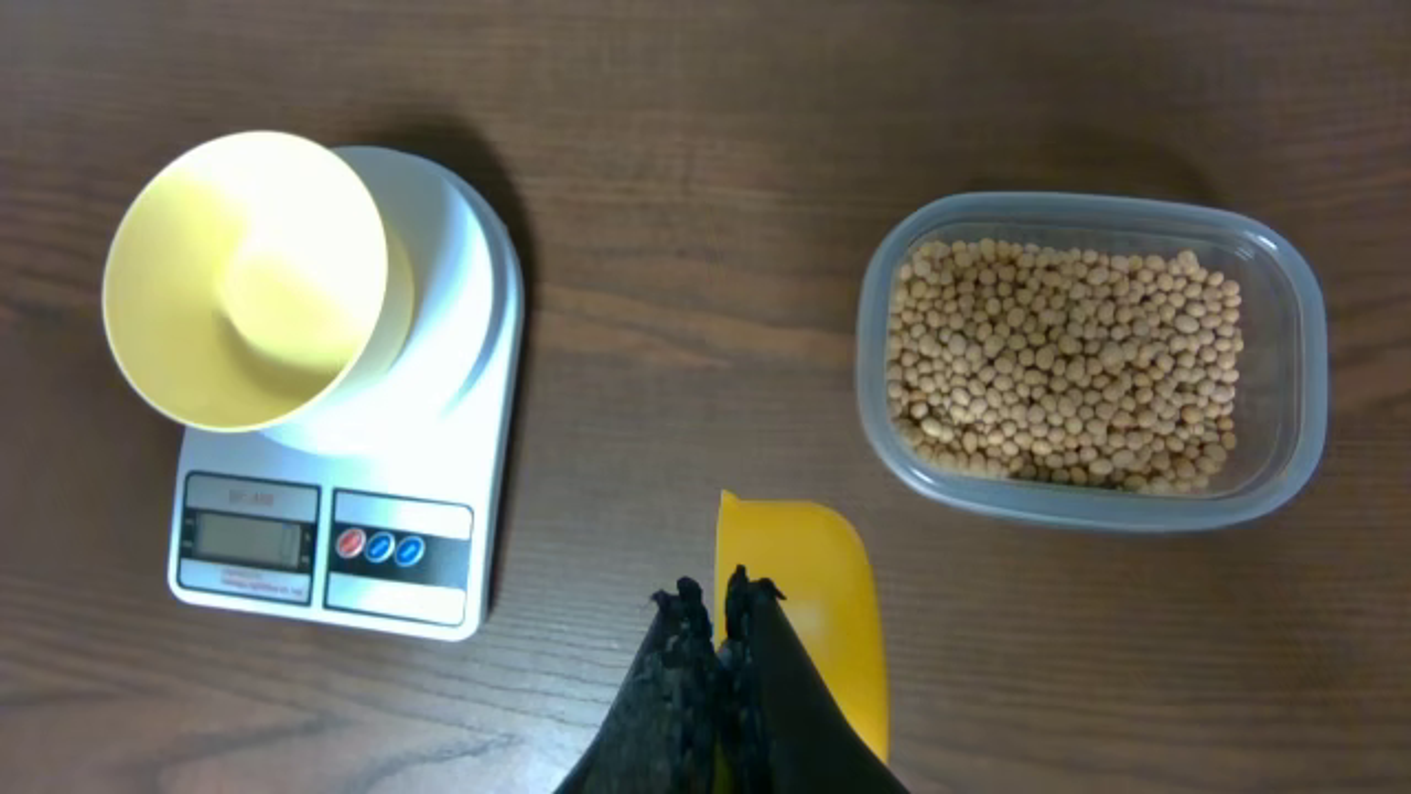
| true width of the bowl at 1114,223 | 16.0cm |
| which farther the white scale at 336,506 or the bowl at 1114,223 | the white scale |
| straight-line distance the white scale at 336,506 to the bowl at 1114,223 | 34.6cm |
